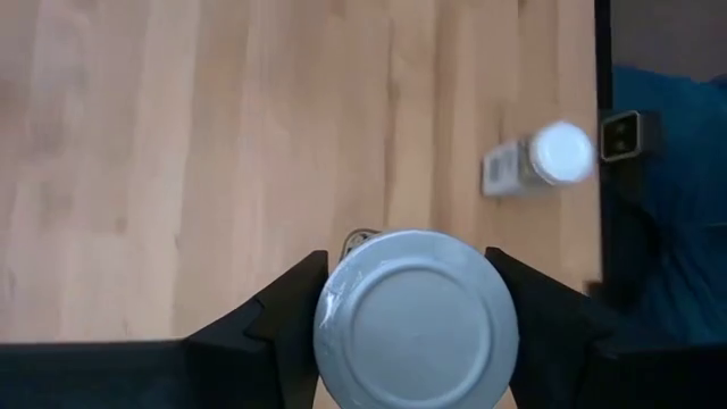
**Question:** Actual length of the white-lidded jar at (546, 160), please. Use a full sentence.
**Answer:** The longest side of the white-lidded jar at (546, 160) is approximately 4.0 inches.

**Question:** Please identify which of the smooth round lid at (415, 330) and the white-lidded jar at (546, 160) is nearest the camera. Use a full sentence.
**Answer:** Of the smooth round lid at (415, 330) and the white-lidded jar at (546, 160), the lower depth value goes to the smooth round lid.

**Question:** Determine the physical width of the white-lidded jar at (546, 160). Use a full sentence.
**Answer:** In reality, the white-lidded jar at (546, 160) is 1.7 inches wide.

